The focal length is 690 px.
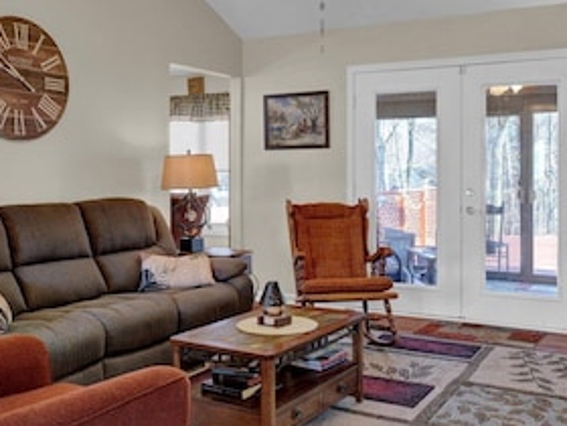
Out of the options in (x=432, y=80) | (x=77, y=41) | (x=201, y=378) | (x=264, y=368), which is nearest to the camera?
(x=264, y=368)

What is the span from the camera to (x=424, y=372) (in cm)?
402

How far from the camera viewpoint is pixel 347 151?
5650 millimetres

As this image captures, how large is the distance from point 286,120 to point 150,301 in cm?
258

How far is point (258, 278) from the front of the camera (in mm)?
6109

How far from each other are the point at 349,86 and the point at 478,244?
1638 millimetres

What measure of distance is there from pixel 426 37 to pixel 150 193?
244cm

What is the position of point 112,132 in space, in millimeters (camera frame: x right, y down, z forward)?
(-1184, -560, 4761)

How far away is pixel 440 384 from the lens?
3799 mm

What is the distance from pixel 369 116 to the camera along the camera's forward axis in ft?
18.3

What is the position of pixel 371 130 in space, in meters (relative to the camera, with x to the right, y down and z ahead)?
(0.72, -0.68, 5.58)

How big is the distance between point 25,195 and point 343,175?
2.56 meters

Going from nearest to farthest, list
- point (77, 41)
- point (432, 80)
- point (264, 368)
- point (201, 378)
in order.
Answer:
point (264, 368), point (201, 378), point (77, 41), point (432, 80)

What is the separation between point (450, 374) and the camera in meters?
3.98

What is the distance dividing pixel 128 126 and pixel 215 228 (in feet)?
8.60

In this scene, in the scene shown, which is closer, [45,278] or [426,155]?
[45,278]

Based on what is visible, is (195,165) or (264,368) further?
(195,165)

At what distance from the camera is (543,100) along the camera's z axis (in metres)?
4.91

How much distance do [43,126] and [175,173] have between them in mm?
994

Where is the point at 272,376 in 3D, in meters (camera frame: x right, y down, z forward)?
(-0.04, 0.64, 2.79)

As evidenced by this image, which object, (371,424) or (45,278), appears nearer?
(371,424)

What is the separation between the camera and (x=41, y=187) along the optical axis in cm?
428

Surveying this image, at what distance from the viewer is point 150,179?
5.11m
